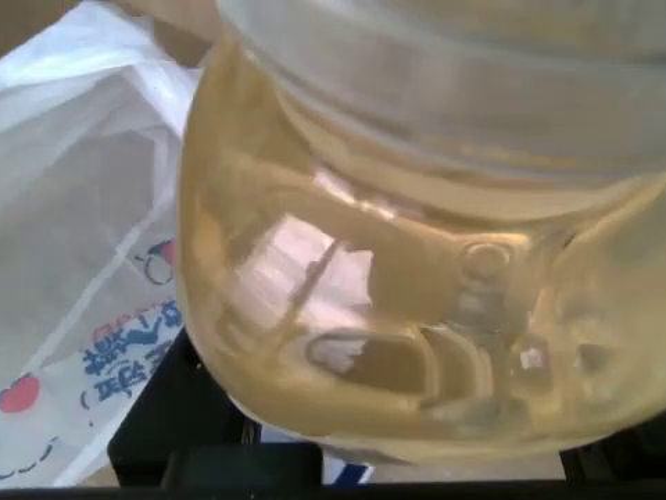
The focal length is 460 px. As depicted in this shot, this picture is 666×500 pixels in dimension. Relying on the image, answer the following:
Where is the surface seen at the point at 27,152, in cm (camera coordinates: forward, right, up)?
(31.5, -20.9, 6.7)

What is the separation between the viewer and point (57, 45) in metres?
0.277

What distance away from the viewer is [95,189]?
32.9 centimetres

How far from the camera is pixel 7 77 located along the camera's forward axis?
0.275m

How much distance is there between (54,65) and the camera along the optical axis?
0.277m

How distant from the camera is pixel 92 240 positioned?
325 mm

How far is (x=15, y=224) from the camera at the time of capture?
1.040ft

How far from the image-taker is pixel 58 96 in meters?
0.292

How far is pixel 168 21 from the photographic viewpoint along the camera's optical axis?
0.400 metres

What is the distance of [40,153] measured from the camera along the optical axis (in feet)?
1.048
